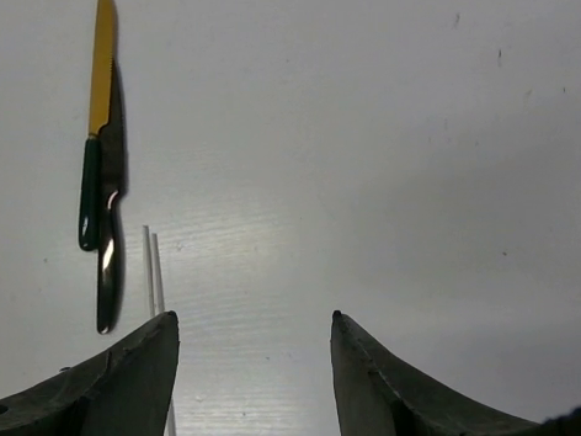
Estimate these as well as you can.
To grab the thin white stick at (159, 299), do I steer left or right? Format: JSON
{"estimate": "left"}

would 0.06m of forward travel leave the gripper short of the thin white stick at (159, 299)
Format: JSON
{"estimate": true}

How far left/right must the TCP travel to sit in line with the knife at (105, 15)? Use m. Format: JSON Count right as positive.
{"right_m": -0.119}

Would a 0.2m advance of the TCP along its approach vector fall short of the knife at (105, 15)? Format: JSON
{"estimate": true}

